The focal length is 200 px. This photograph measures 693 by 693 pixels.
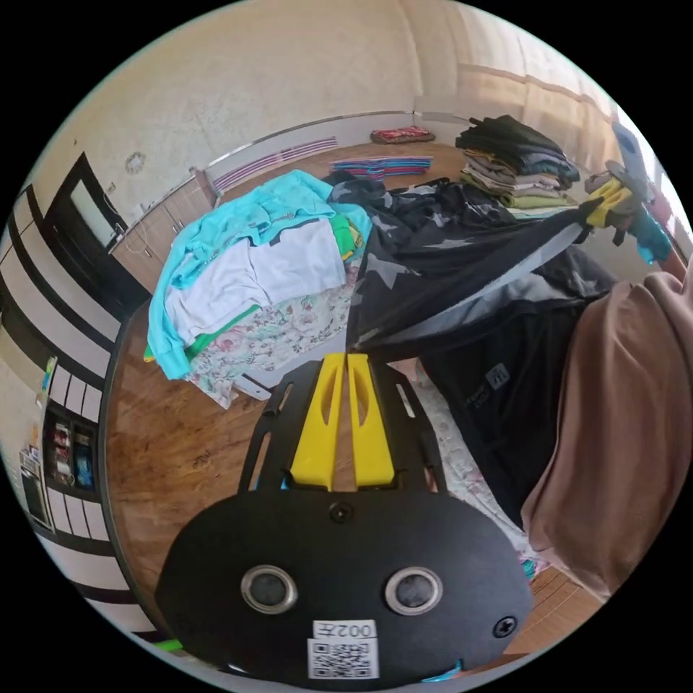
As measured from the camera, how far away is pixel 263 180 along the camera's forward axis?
1319 millimetres

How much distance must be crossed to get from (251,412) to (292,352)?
0.519m

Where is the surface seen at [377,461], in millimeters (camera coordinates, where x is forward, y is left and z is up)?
(65, -10, -38)

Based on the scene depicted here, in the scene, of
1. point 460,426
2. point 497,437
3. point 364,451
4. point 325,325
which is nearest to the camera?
point 364,451

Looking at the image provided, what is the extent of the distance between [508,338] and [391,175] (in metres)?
1.009

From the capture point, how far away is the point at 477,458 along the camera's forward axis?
215 mm

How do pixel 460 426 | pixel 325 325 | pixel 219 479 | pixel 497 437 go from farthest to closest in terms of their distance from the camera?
pixel 219 479 → pixel 325 325 → pixel 460 426 → pixel 497 437

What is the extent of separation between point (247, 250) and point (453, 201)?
596 mm

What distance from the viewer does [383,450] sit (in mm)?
68

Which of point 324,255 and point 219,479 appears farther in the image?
point 219,479

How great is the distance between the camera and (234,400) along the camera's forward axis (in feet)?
3.344

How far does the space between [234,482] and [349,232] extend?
1158 mm

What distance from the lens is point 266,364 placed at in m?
0.682

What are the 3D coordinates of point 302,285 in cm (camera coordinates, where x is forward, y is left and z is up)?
(46.7, 11.1, 16.1)

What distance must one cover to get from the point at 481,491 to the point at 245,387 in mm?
884

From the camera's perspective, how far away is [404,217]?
45.3 cm

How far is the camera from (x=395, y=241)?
0.384m

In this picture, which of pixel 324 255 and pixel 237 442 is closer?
pixel 324 255

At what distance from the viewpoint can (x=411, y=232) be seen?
1.292 feet

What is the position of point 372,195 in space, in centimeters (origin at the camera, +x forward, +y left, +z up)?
(45.2, -6.4, 42.3)

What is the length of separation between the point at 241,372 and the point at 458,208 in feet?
2.978

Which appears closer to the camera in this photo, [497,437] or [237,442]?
[497,437]

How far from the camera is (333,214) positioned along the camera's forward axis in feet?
1.453
